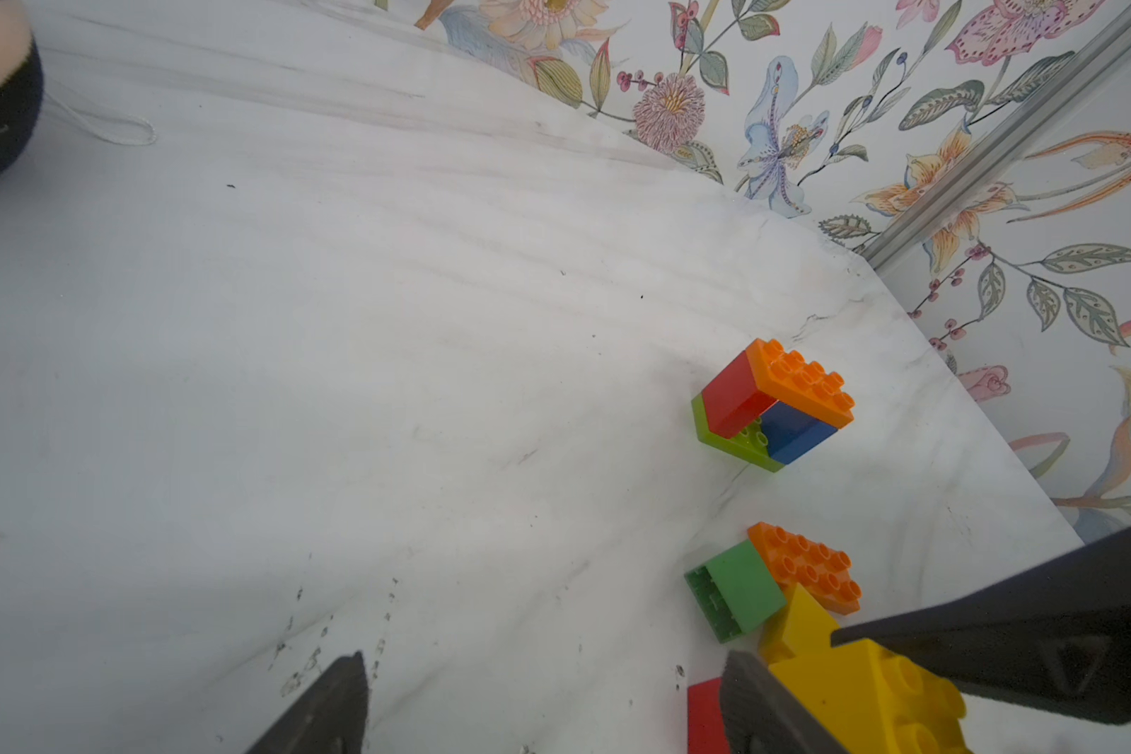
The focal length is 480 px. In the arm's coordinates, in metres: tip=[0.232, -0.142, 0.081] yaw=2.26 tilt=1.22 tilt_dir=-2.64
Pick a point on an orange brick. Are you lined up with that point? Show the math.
Orange brick: at (808, 566)
Spot straight below the gripper: (438, 737)
Gap right in the image ≈ 0.178 m
Gap up in the image ≈ 0.079 m
Image right, in the arm's axes = (cos(yaw), sin(yaw)) = (cos(2.26), sin(2.26)) = (-0.636, 0.772)
Image up, in the arm's axes = (-sin(yaw), cos(yaw)) = (-0.772, -0.636)
Move = gap right × image right + gap up × image up = 0.178 × (-0.636, 0.772) + 0.079 × (-0.772, -0.636) = (-0.174, 0.087) m
Target = tip + move = (0.232, -0.142) + (-0.174, 0.087) = (0.058, -0.055) m
Length of the move = √((-0.174)² + 0.087²) = 0.195 m
Lined up (within 0.02 m)? 0.195 ≥ 0.02, so no
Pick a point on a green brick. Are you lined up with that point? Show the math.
Green brick: at (734, 591)
Spot straight below the gripper: (438, 737)
Gap right in the image ≈ 0.121 m
Gap up in the image ≈ 0.057 m
Image right, in the arm's axes = (cos(yaw), sin(yaw)) = (cos(2.26), sin(2.26)) = (-0.636, 0.772)
Image up, in the arm's axes = (-sin(yaw), cos(yaw)) = (-0.772, -0.636)
Move = gap right × image right + gap up × image up = 0.121 × (-0.636, 0.772) + 0.057 × (-0.772, -0.636) = (-0.121, 0.057) m
Target = tip + move = (0.232, -0.142) + (-0.121, 0.057) = (0.111, -0.085) m
Length of the move = √((-0.121)² + 0.057²) = 0.134 m
Lined up (within 0.02 m)? 0.134 ≥ 0.02, so no
